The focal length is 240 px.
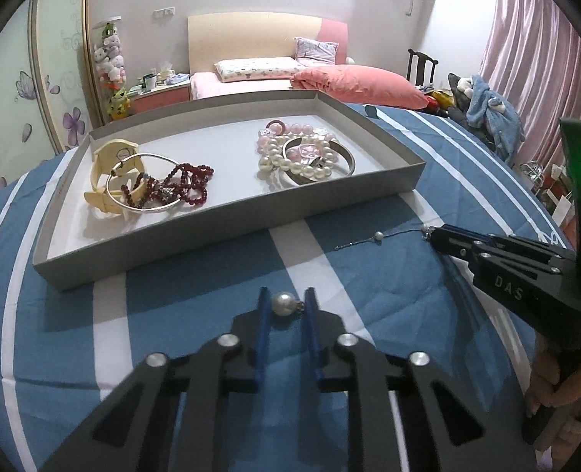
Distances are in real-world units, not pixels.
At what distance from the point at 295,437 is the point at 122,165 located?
222 mm

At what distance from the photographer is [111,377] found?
83 millimetres

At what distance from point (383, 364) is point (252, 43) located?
7.277 ft

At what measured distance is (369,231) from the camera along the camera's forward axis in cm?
17.1

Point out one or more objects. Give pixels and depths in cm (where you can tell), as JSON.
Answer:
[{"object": "pearl earring", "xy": [283, 303], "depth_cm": 11.6}, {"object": "grey shallow box", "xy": [227, 234], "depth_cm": 14.5}, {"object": "chain", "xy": [378, 240]}, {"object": "cream watch", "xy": [107, 167], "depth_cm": 16.2}]

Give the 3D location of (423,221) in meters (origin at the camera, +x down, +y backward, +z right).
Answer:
(-0.013, -0.186, 0.118)

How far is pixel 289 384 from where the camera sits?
10.0 cm

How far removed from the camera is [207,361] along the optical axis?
64 mm

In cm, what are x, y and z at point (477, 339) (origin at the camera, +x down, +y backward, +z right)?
(7.4, -11.6, 13.4)

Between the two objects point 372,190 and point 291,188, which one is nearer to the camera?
point 291,188

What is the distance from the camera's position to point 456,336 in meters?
0.12

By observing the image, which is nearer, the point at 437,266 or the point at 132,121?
the point at 437,266

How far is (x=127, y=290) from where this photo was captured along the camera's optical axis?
0.391ft

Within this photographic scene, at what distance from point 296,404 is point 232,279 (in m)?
0.08

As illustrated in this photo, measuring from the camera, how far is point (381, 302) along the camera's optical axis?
0.13m

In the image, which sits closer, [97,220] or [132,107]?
[97,220]

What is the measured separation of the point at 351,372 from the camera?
2.55 inches

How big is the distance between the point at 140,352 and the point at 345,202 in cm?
17.1
